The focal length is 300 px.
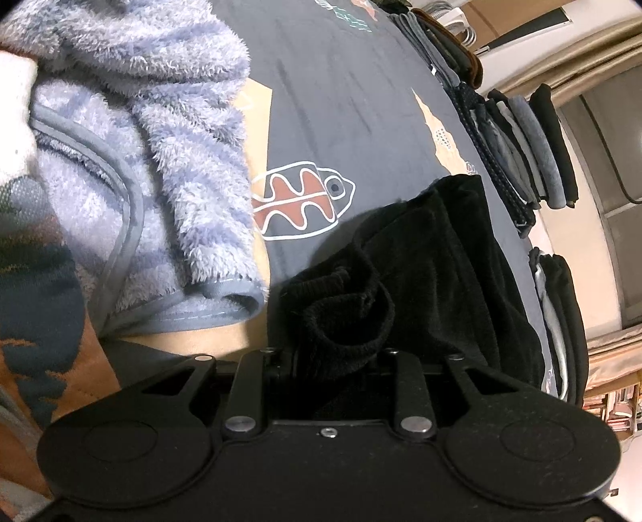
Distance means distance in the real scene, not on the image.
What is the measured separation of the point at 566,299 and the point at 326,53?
2.769 ft

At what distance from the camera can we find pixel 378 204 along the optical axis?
0.240 m

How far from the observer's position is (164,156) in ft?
0.324

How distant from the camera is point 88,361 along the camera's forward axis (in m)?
0.066

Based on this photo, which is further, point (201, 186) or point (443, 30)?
point (443, 30)

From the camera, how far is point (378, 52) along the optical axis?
0.433 metres

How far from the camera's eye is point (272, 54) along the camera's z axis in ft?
0.686

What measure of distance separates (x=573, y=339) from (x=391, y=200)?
0.844 meters

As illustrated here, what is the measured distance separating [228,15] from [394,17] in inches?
34.20

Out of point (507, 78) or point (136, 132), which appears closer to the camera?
point (136, 132)

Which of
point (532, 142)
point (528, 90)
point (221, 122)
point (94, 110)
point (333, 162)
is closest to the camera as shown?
point (94, 110)

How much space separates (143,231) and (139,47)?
7.8 cm

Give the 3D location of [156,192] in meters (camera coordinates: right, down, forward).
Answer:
(-0.065, -0.026, 0.098)

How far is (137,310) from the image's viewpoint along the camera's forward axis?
90 mm

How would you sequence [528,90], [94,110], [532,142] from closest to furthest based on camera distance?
[94,110] → [532,142] → [528,90]

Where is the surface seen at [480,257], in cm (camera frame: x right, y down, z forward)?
(14.4, -0.4, 25.7)

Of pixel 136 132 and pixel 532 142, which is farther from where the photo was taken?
pixel 532 142

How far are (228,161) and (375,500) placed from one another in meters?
0.131

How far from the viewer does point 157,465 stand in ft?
0.136

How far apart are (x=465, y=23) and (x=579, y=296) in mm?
1769

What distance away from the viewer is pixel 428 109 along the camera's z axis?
1.712 ft

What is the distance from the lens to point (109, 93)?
0.088 m

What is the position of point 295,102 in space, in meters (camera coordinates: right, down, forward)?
(-0.025, -0.123, 0.209)
